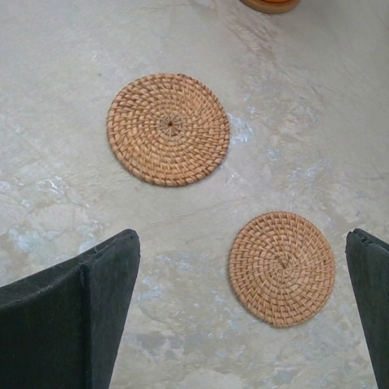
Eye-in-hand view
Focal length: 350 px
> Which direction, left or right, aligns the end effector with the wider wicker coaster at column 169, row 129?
left
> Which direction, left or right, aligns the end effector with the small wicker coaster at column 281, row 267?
right
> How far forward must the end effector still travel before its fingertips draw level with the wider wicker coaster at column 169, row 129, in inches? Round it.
6
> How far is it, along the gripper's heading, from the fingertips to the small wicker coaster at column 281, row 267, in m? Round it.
0.06
